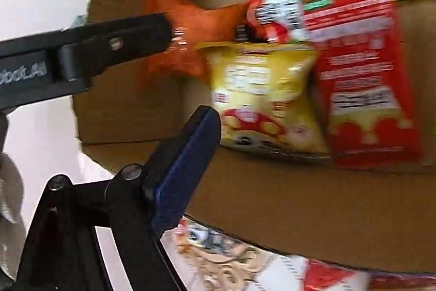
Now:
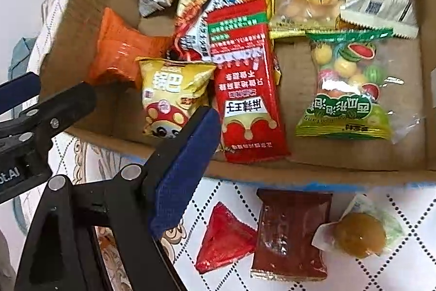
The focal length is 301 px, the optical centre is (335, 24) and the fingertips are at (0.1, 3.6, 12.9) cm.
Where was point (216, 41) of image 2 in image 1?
[312, 10]
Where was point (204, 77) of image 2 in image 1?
[303, 69]
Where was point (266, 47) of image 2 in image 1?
[392, 15]
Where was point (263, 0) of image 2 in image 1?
out of view
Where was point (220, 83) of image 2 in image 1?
[323, 70]
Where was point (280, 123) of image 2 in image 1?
[412, 124]
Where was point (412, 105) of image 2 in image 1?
out of view
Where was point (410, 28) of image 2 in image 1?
out of view
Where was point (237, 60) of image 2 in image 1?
[347, 36]
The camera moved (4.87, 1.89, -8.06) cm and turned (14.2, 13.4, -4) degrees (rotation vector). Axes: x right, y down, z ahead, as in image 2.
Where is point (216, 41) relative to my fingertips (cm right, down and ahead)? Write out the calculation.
In image 1: (312, 10)
Lens distortion: small
Corrected for the turn = (312, 10) rotated by (-14.2, -13.4, 4) degrees = (235, 83)
Shift in y = 83 - 41 = 42 px
Pixels from centre = 83 - 24 = 59 px
Depth = (focal length × move down - pixels from centre × move ahead) / shift = (301 × 1.89 - 59 × (-8.06)) / 42 = (568.89 - (-475.54)) / 42 = 1044.43 / 42 = 24.9 cm
Right of the camera ≈ -10.3 cm
Down from the camera ≈ 1.5 cm
Offset = (right, down, depth) - fingertips = (-10.3, 1.5, 24.9) - (0.1, 3.6, 12.9) = (-10.4, -2.1, 12.0) cm
Between the fingers? no
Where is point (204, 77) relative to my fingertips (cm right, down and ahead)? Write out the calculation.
In image 1: (303, 69)
Lens distortion: large, but it has little effect on this depth
Corrected for the turn = (303, 69) rotated by (-14.2, -13.4, 4) degrees = (217, 150)
Shift in y = 150 - 77 = 73 px
Pixels from centre = 150 - 24 = 126 px
Depth = (focal length × move down - pixels from centre × move ahead) / shift = (301 × 1.89 - 126 × (-8.06)) / 73 = (568.89 - (-1015.56)) / 73 = 1584.45 / 73 = 21.7 cm
Right of the camera ≈ -10.3 cm
Down from the camera ≈ 4.2 cm
Offset = (right, down, depth) - fingertips = (-10.3, 4.2, 21.7) - (0.1, 3.6, 12.9) = (-10.4, 0.6, 8.8) cm
Between the fingers? no
